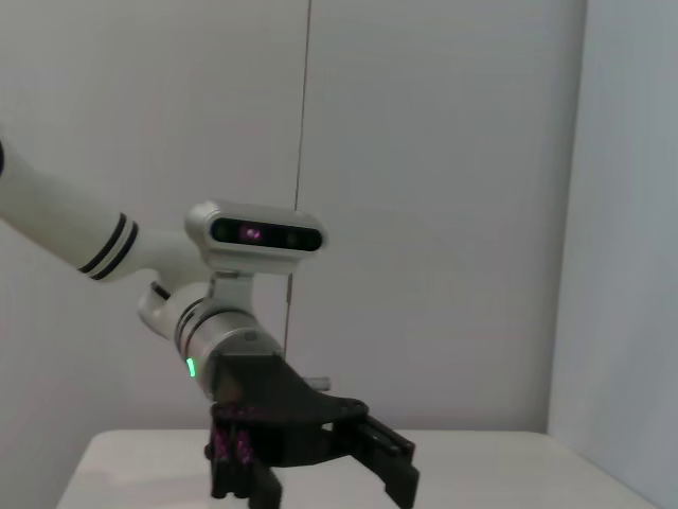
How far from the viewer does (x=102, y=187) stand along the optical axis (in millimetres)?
755

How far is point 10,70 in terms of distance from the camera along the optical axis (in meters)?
0.725

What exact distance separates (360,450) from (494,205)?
563 mm

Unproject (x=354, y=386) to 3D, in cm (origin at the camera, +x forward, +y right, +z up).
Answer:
(84.5, 1.1, -17.2)

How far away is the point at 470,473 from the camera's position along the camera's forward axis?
2.392ft

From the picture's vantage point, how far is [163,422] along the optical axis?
0.793m

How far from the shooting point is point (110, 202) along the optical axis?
75.9 centimetres

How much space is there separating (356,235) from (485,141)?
0.697 ft

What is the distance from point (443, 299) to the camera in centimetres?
86.0

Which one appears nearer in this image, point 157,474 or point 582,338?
point 157,474

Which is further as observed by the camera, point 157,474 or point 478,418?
point 478,418

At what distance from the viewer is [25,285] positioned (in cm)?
74.7

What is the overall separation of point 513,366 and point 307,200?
0.366 m

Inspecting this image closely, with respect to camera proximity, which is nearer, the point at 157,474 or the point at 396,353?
the point at 157,474

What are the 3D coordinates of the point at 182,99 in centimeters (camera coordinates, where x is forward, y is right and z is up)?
(76.5, -19.4, 18.6)

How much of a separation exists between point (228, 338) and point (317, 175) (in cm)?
42.6

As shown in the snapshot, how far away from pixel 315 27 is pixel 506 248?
1.249ft

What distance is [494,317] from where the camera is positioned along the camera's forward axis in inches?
34.55

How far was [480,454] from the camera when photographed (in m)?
0.794

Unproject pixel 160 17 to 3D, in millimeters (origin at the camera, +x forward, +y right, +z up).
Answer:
(753, -216, 277)

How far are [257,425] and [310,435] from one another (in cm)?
2.9
